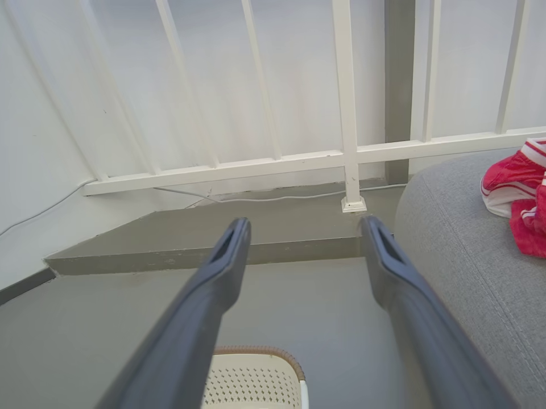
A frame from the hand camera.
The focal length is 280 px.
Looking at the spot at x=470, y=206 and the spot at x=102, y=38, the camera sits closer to the spot at x=470, y=206.
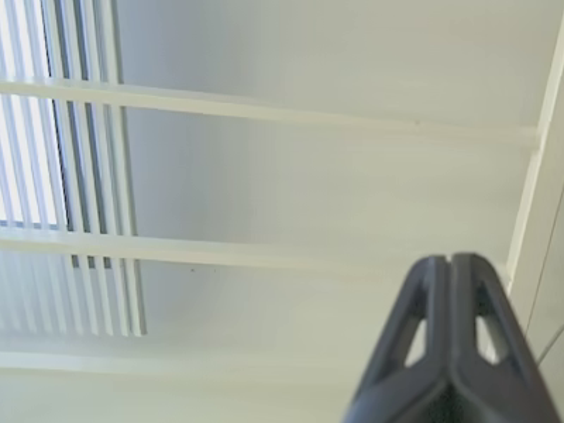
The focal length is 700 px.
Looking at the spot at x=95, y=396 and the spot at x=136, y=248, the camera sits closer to the spot at x=136, y=248.
